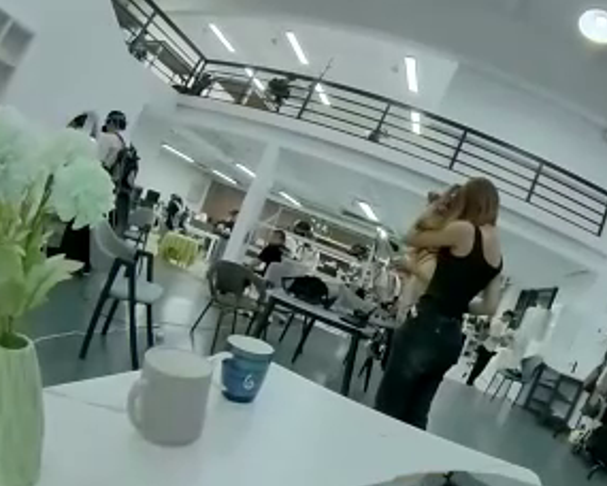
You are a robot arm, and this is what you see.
**whether the spot at pixel (x=578, y=86) is farther from the viewer than the spot at pixel (x=597, y=395)
Reply YES or NO.**
YES

**For this image, determine the depth of the spot at pixel (x=365, y=143). I need it in cm. Roughly is fine. Say it as you would aloud.**
four hundred fifty-three centimetres

**Now determine: the spot at pixel (x=507, y=133) or the spot at pixel (x=380, y=73), which is farther from the camera?**
the spot at pixel (x=380, y=73)

**Which is further off, the spot at pixel (x=354, y=448) or the spot at pixel (x=192, y=128)?**
the spot at pixel (x=192, y=128)

**Can you estimate how far the spot at pixel (x=507, y=133) is from the spot at pixel (x=365, y=143) (cm)? Roughly is fine. Say it as you would aloud.**
two hundred seven centimetres

